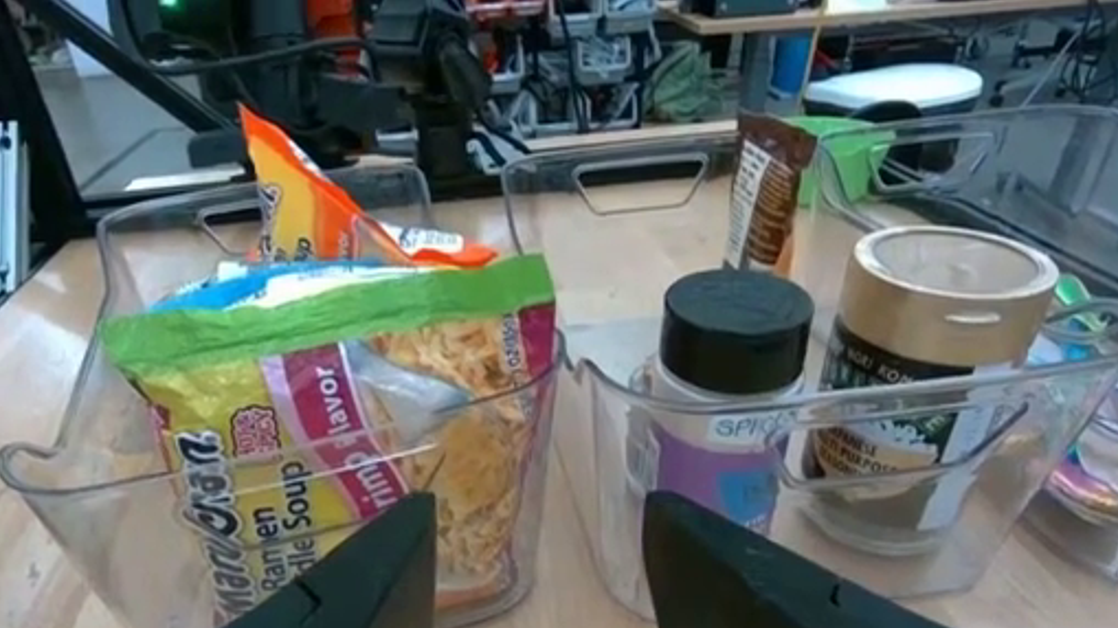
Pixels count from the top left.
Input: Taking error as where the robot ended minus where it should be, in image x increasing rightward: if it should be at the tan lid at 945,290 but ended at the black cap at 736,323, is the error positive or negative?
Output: negative
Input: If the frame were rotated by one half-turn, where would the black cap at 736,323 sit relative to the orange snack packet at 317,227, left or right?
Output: left
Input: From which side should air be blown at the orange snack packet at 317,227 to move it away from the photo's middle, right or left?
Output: right
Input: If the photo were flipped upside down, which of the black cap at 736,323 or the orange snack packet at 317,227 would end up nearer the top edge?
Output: the black cap
